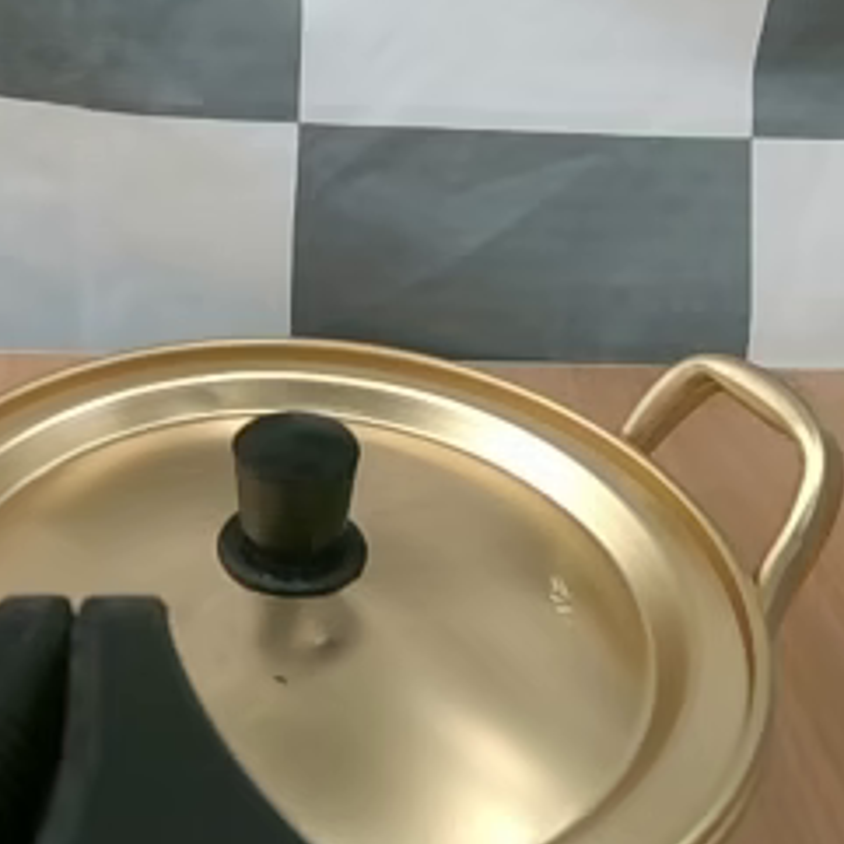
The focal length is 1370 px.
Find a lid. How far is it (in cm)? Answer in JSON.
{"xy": [488, 677], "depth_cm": 23.5}
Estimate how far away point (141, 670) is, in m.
0.105
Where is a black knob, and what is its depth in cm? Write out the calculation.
Pixel: (292, 541)
Edge pixels: (292, 414), (292, 597)
Apparent size = 597 − 414 = 183 px
True size ≈ 3.3 cm
Distance from the camera = focal length × true size ÷ apparent size = 1370 × 3.3 ÷ 183 = 24.7 cm
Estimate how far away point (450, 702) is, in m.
0.227
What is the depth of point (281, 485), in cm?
23.8
